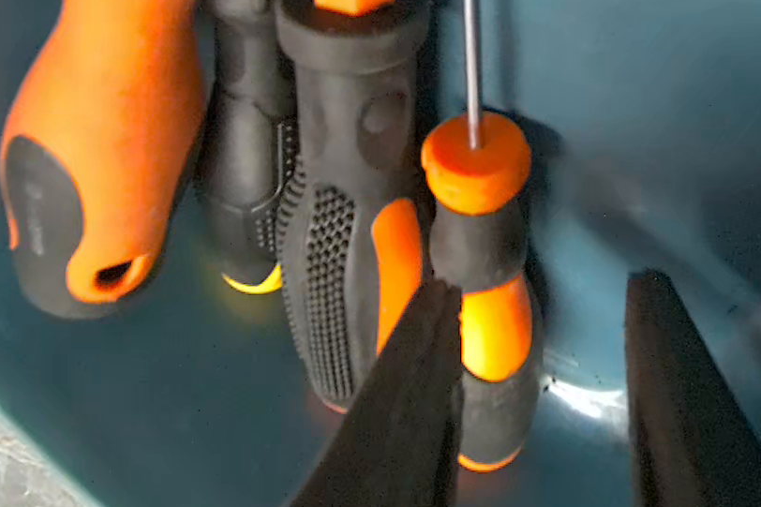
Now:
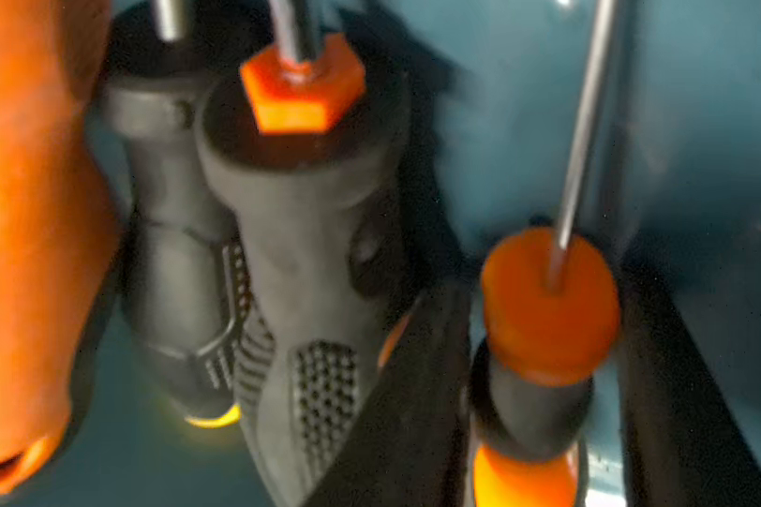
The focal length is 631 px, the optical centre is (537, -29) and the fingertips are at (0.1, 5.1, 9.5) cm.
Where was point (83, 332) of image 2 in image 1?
[182, 169]
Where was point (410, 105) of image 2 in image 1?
[428, 17]
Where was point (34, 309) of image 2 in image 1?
[156, 138]
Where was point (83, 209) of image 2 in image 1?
[191, 68]
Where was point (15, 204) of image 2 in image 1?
[155, 50]
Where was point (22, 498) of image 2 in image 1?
[118, 315]
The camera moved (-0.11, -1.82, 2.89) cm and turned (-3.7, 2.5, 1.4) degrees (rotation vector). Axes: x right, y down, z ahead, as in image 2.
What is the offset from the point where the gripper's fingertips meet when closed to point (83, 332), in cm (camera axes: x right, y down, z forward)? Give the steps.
In image 1: (182, 169)
Lens distortion: small
Corrected for the turn = (182, 169) rotated by (3.7, -2.5, -1.4) degrees = (156, 138)
Shift in y = 138 - 332 = -194 px
Pixels from centre = 138 - (-29) = 167 px
Depth = (focal length · move down - pixels from centre · move ahead) / shift = (631 · (-1.82) - 167 · 2.89) / (-194) = (-1148.42 - 482.63) / (-194) = -1631.05 / (-194) = 8.4 cm
Right of the camera ≈ -6.1 cm
Down from the camera ≈ 4.5 cm
From the fingertips = (right, down, depth) - fingertips = (-6.1, 4.5, 8.4) - (0.1, 5.1, 9.5) = (-6.2, -0.6, -1.1) cm
Between the fingers? no
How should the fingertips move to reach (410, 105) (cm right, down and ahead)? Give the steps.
In image 1: (428, 17)
Lens distortion: small
Corrected for the turn = (428, 17) rotated by (3.7, -2.5, -1.4) degrees = (400, -21)
Shift in y = -21 - 105 = -126 px
Pixels from centre = -21 - (-29) = 8 px
Depth = (focal length · move down - pixels from centre · move ahead) / shift = (631 · (-1.82) - 8 · 2.89) / (-126) = (-1148.42 - 23.12) / (-126) = -1171.54 / (-126) = 9.3 cm
Right of the camera ≈ -1.9 cm
Down from the camera ≈ 1.8 cm
From the fingertips = (right, down, depth) - fingertips = (-1.9, 1.8, 9.3) - (0.1, 5.1, 9.5) = (-2.0, -3.3, -0.2) cm
Between the fingers? no
